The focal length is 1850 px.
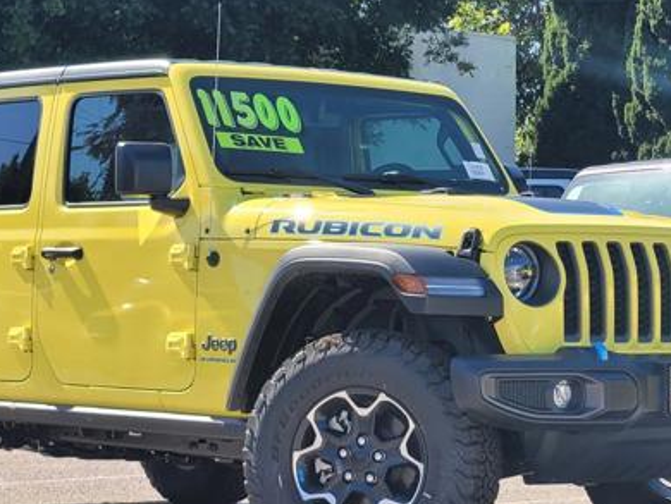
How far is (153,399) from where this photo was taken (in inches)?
299

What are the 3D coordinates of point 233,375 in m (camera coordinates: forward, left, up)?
(7.15, 0.40, -0.48)

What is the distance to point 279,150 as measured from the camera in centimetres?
782

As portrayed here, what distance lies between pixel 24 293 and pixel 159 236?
0.98 metres

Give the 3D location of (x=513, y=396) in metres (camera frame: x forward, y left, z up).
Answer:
(6.29, -0.60, -0.49)

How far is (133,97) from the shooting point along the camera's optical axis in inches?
317

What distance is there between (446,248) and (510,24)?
4745 cm

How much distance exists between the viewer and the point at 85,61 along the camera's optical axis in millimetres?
26869

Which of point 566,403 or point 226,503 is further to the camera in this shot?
point 226,503

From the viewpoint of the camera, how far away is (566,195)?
13158 mm

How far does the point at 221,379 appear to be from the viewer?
23.9ft

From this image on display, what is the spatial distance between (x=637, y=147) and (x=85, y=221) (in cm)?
3312

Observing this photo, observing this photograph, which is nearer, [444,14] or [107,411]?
[107,411]

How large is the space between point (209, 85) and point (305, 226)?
3.85 ft

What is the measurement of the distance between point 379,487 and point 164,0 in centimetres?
2217

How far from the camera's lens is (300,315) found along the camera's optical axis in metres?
7.17

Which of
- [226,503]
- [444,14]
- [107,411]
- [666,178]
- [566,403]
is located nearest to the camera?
[566,403]

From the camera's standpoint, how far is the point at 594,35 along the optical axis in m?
40.7

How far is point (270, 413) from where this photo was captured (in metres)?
6.73

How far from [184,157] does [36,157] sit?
1108 millimetres

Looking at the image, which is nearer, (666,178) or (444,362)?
(444,362)

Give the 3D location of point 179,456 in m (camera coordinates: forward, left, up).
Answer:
(8.05, 0.68, -0.89)

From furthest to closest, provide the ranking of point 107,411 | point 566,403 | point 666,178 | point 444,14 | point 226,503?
point 444,14
point 666,178
point 226,503
point 107,411
point 566,403
